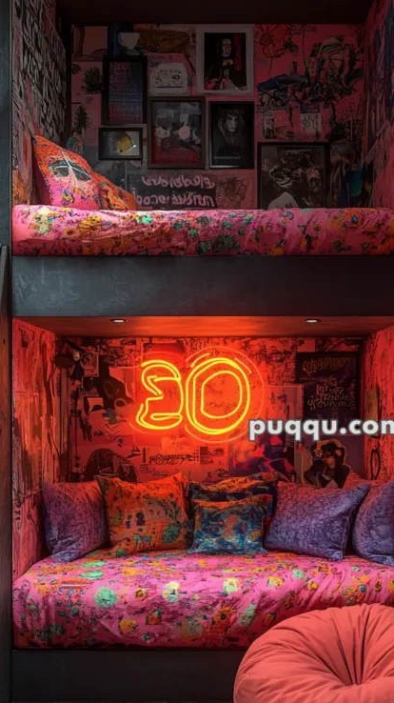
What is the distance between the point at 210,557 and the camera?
3379 millimetres

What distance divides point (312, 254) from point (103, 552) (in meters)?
1.90

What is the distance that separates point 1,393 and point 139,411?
1.29 metres

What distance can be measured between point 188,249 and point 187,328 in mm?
631

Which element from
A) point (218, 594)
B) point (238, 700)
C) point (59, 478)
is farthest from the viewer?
point (59, 478)

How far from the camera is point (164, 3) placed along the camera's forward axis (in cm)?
398

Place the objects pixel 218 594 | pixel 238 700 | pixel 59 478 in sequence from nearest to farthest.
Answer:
pixel 238 700
pixel 218 594
pixel 59 478

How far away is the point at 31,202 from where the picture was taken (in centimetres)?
336

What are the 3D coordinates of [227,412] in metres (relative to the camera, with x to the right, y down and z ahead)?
(0.20, 0.39, 4.08)

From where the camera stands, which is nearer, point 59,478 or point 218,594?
point 218,594

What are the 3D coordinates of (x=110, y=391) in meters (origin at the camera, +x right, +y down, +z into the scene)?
(-0.55, 0.25, 4.11)

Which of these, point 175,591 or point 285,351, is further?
point 285,351

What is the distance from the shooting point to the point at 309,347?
13.4 feet

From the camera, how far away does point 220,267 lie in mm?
3020

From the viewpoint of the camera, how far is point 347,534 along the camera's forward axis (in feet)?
11.1

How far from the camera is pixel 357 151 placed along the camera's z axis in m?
4.15

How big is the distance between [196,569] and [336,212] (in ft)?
6.01

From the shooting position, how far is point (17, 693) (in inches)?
114

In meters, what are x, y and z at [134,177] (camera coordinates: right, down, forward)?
(-0.39, -1.10, 4.18)

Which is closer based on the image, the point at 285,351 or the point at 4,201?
the point at 4,201

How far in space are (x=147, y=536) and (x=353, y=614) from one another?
4.19 feet

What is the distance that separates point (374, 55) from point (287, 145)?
2.28 feet

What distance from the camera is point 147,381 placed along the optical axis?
409 centimetres
